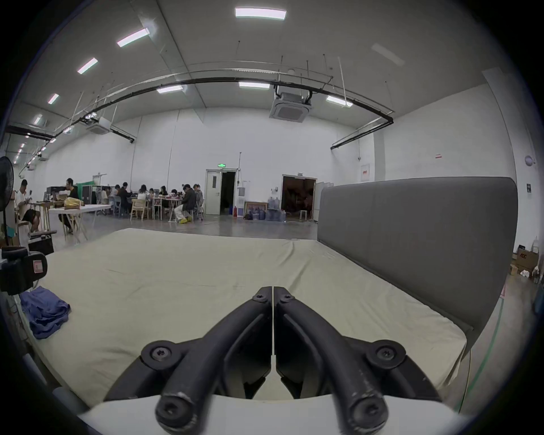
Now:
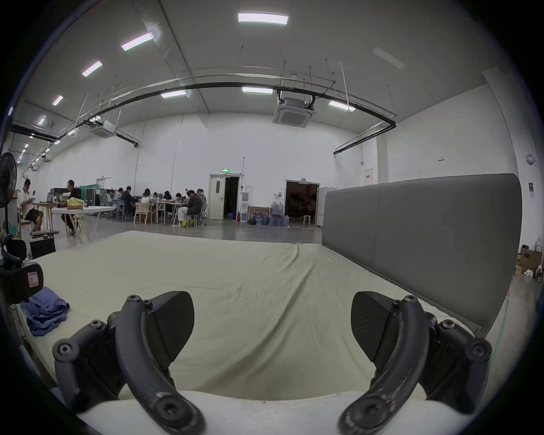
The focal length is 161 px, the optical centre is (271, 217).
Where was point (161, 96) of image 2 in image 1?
[157, 91]
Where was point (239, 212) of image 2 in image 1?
[236, 207]
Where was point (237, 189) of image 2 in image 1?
[234, 184]
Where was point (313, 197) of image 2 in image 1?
[309, 192]
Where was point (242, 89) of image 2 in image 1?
[239, 84]
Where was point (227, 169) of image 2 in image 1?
[223, 164]
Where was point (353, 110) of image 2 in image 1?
[350, 105]
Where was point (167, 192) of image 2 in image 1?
[163, 187]
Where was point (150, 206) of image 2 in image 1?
[147, 202]
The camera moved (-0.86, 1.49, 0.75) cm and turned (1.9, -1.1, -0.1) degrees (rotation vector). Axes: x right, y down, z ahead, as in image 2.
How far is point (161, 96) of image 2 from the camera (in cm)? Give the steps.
Match in image 1: (157, 91)
Lens distortion: too large to triangulate
Estimated depth ~ 452.8 cm
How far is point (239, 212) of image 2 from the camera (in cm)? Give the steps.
Match in image 1: (236, 207)
Lens distortion: small
Corrected for the turn = (236, 207) rotated by (-1.9, 1.1, 0.1) degrees = (239, 212)
Disparity in x = 239 - 239 = 0 px, too small to triangulate
Estimated depth ~ 697.2 cm
